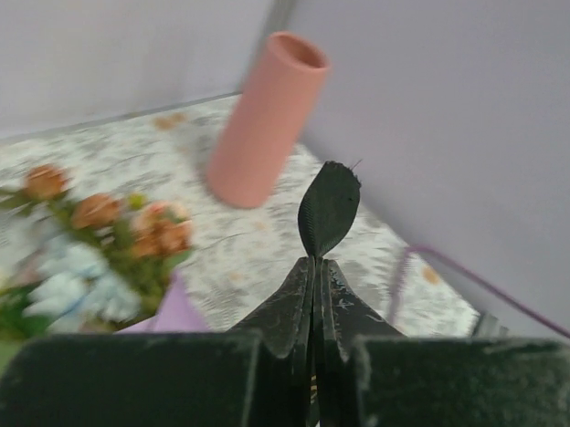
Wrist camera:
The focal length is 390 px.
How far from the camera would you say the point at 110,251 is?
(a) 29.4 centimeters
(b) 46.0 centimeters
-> (b)
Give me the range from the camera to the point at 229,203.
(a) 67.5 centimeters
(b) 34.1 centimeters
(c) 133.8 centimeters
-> (a)
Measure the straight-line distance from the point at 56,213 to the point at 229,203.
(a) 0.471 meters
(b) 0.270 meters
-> (b)
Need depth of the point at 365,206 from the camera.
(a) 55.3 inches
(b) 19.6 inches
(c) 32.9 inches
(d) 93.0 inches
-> (c)
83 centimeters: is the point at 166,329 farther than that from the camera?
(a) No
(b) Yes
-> (a)
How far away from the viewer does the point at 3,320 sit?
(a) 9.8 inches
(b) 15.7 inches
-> (b)
